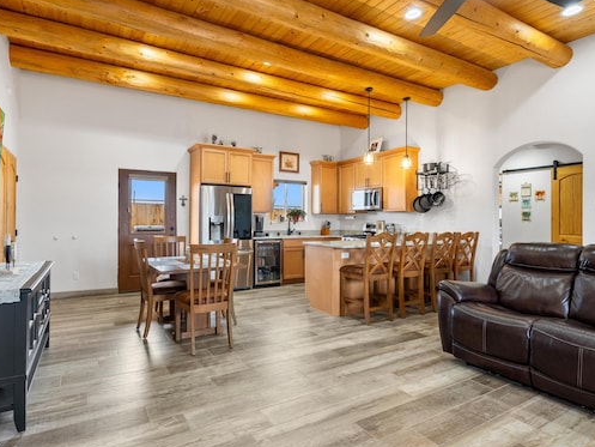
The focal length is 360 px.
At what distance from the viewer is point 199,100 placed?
6284 mm

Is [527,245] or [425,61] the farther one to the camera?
[425,61]

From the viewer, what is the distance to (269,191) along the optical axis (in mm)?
6909

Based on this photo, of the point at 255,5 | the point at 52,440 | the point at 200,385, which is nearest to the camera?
the point at 52,440

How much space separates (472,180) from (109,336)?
5465 mm

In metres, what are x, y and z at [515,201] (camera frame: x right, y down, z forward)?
(3.91, -0.39, 6.49)

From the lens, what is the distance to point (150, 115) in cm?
608

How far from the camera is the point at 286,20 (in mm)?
3505

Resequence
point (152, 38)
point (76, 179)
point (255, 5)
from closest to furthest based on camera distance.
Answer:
point (255, 5)
point (152, 38)
point (76, 179)

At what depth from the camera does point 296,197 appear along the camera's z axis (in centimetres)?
775

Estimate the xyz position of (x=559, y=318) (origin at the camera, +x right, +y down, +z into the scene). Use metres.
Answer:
(2.11, 0.76, 2.92)

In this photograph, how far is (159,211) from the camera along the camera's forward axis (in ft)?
20.2

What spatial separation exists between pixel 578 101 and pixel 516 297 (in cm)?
292

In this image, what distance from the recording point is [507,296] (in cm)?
329

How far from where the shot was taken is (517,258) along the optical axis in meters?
3.40

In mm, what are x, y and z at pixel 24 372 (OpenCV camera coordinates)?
(-1597, 866, 2064)

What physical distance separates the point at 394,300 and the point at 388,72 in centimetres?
348

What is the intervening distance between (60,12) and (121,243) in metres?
3.33

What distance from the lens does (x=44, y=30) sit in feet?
12.8

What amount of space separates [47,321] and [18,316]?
54.4 inches

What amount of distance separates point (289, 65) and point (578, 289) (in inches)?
155

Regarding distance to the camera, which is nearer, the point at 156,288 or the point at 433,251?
the point at 156,288
